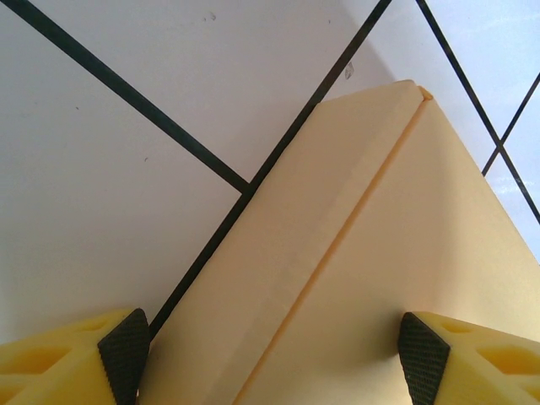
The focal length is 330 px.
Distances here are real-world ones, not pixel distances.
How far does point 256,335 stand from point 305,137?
6.1cm

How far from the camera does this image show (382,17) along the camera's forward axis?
0.396 ft

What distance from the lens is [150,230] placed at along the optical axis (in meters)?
0.095

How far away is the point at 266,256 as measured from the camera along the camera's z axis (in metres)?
0.081

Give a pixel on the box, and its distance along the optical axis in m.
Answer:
[380, 253], 0.082 m

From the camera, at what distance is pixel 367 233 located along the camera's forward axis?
79mm

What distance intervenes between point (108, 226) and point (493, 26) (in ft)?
0.592

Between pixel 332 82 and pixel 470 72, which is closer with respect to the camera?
pixel 332 82

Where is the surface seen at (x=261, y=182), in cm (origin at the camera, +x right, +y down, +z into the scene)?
(-0.2, -0.7, 10.9)

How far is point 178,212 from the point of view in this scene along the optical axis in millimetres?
98

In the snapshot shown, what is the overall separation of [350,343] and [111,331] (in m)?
0.057

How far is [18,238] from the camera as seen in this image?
80 mm

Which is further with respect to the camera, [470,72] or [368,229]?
[470,72]

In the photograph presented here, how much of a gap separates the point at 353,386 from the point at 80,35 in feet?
0.362

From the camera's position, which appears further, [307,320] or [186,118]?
[186,118]

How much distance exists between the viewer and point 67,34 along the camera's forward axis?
0.078m

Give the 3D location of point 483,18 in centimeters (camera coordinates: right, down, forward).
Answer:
(9.6, -8.3, 14.7)

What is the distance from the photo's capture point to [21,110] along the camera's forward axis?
0.252 feet
